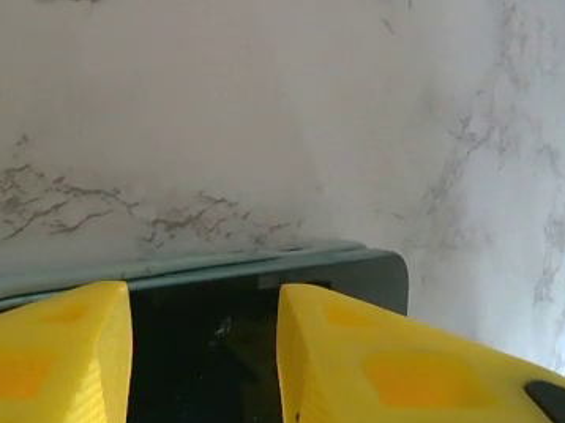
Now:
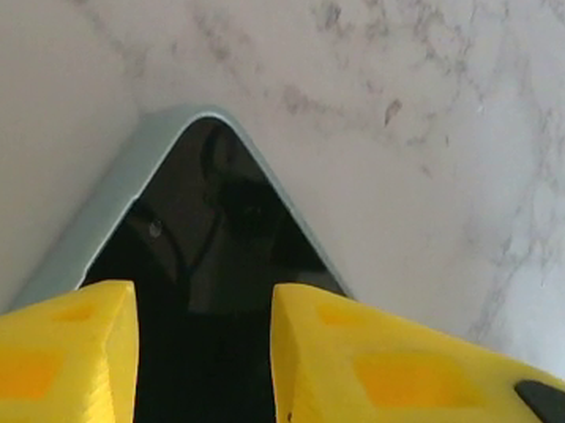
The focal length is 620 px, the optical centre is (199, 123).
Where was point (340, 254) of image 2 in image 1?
[299, 79]
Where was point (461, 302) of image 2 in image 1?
[420, 162]
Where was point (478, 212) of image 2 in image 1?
[439, 82]
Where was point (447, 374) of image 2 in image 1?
on the gripper
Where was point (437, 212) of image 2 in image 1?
[398, 69]
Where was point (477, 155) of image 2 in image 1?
[440, 26]
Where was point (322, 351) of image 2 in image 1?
on the gripper
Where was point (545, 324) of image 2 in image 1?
[501, 208]
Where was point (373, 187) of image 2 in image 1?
[334, 23]
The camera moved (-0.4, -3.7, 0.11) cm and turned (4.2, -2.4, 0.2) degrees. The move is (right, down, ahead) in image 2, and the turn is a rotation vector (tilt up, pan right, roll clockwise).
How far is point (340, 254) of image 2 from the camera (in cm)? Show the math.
In image 1: (299, 79)
Lens distortion: small
Corrected for the turn = (299, 79) rotated by (-4.2, 2.4, -0.2) degrees = (325, 124)
Shift in y = 124 - 254 = -130 px
Pixels from centre = 124 - 123 = 1 px
Depth = (focal length · move down - pixels from centre · move ahead) / shift = (620 · (-3.7) - 1 · 0.11) / (-130) = (-2294 - 0.11) / (-130) = -2294.11 / (-130) = 17.6 cm
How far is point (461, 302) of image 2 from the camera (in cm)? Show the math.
In image 1: (420, 162)
Lens distortion: small
Corrected for the turn = (420, 162) rotated by (-4.2, 2.4, -0.2) degrees = (452, 208)
Shift in y = 208 - 302 = -94 px
Pixels from centre = 208 - 123 = 85 px
Depth = (focal length · move down - pixels from centre · move ahead) / shift = (620 · (-3.7) - 85 · 0.11) / (-94) = (-2294 - 9.35) / (-94) = -2303.35 / (-94) = 24.5 cm
